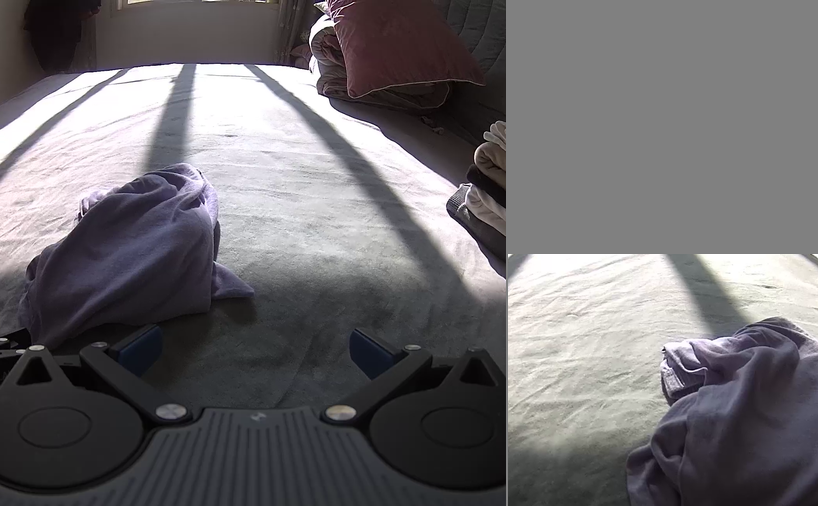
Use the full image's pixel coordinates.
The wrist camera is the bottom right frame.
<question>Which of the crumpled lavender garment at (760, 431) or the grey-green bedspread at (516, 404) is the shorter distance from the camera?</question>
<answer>crumpled lavender garment</answer>
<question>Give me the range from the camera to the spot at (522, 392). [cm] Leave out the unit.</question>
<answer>28.3</answer>
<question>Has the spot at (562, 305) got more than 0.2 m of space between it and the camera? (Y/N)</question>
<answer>Y.</answer>
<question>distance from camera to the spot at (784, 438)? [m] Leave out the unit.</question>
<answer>0.192</answer>
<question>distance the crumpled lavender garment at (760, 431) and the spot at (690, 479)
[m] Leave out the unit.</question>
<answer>0.053</answer>
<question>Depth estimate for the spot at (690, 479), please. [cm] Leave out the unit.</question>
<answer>17.7</answer>
